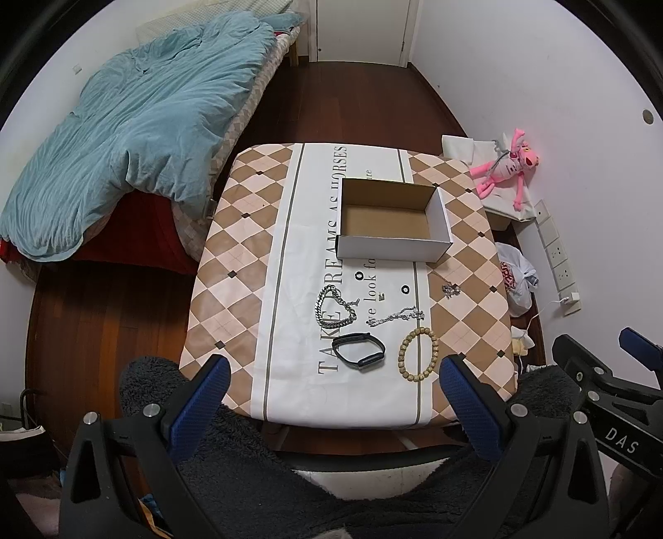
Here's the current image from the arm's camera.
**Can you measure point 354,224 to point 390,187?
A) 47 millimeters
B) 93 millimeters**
B)

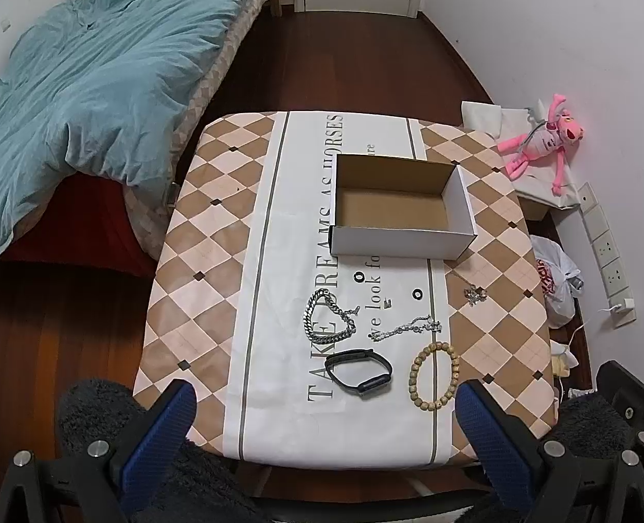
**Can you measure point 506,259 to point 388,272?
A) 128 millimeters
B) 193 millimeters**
B)

